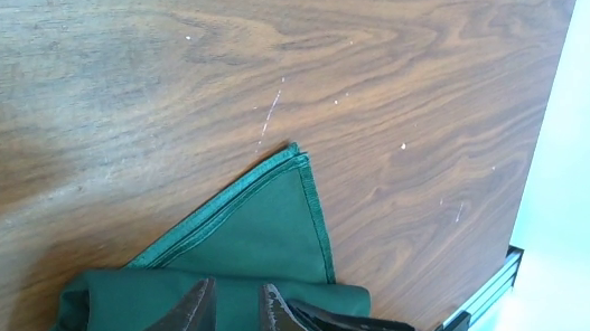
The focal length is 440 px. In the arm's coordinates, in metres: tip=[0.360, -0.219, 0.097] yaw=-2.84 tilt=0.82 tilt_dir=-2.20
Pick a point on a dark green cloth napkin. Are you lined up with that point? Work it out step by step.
Dark green cloth napkin: at (259, 233)
Going straight down, the gripper lands at: (124, 217)
Error right in the picture ≈ 0.087 m
Error up in the picture ≈ -0.034 m
Picture right, in the arm's axes = (cos(yaw), sin(yaw)) = (cos(-2.84), sin(-2.84)) = (-0.955, -0.297)
Picture up, in the arm's axes = (-sin(yaw), cos(yaw)) = (0.297, -0.955)
Move = error right * picture right + error up * picture up = 0.087 * (-0.955, -0.297) + (-0.034) * (0.297, -0.955) = (-0.093, 0.007) m
Goal = tip + move = (0.360, -0.219) + (-0.093, 0.007) = (0.267, -0.212) m
Length of the move = sqrt((-0.093)^2 + 0.007^2) = 0.093 m
Lined up (within 0.02 m)? 0.093 >= 0.02, so no
